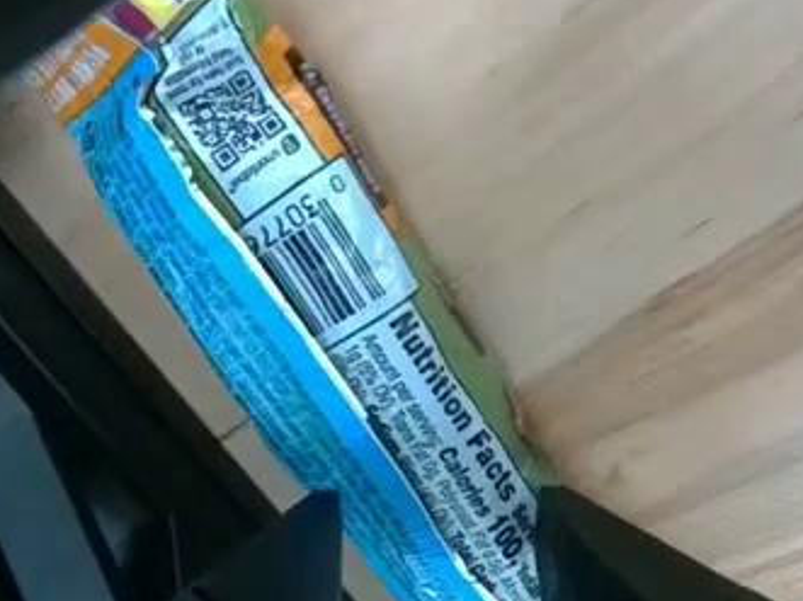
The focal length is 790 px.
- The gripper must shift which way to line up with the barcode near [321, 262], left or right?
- Left
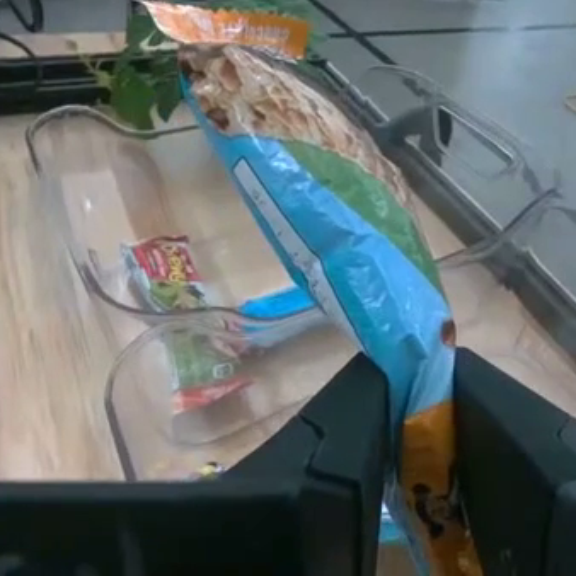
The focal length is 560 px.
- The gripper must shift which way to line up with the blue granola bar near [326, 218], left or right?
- Left
